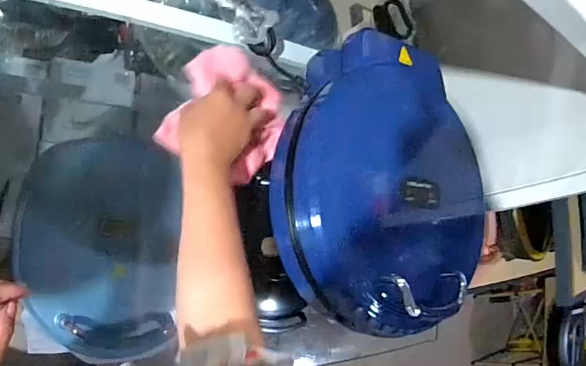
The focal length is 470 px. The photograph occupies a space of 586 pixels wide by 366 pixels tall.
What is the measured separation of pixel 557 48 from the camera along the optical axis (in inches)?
24.86

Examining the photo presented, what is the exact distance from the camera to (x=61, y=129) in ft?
2.98

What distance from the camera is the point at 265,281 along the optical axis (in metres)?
1.28

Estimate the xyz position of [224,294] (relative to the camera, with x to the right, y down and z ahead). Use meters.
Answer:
(-0.059, 0.102, 0.415)

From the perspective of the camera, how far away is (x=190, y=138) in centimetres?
45.5

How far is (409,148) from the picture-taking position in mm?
587

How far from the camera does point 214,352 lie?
38.9 centimetres

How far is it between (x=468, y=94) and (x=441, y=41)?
16.4 cm

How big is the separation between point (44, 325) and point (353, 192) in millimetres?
495

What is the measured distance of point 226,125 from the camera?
46.9 centimetres

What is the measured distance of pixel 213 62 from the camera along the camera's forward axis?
1.773 feet

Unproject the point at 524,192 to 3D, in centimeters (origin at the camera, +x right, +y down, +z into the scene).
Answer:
(38.3, 2.7, 70.3)

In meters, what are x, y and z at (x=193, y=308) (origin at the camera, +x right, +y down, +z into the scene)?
(-0.088, 0.118, 0.417)

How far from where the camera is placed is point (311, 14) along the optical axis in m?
1.02
